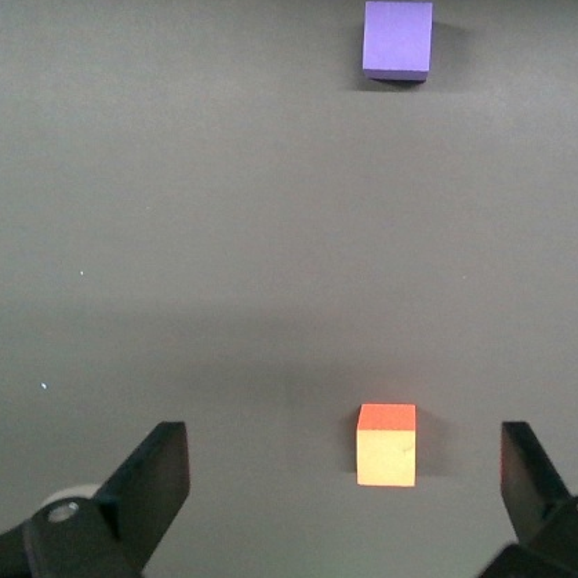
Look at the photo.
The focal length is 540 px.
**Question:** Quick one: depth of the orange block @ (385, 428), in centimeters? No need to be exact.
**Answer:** 55 centimeters

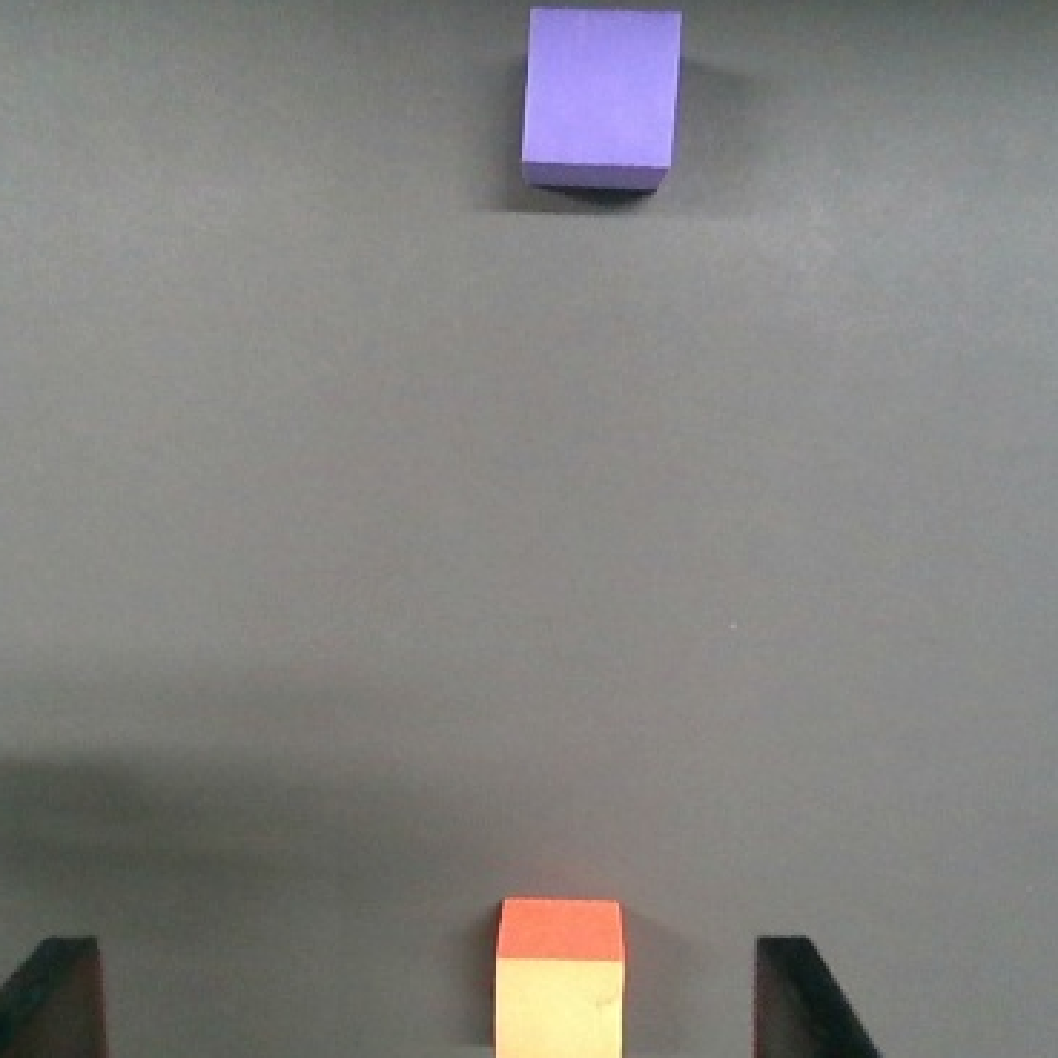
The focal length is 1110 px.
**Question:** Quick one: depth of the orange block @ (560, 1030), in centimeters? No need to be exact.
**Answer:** 53 centimeters

